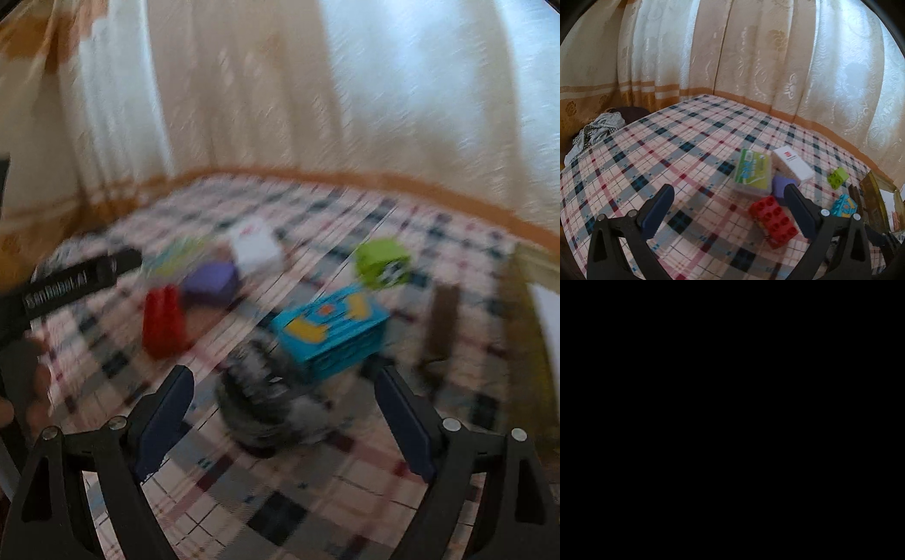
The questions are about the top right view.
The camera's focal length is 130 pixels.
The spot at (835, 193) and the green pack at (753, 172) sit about 190 millimetres from each other.
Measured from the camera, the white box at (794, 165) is 198 millimetres away.
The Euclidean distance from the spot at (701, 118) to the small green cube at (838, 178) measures 341 millimetres.
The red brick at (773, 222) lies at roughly 124 millimetres from the camera.
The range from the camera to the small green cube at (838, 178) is 187 millimetres.
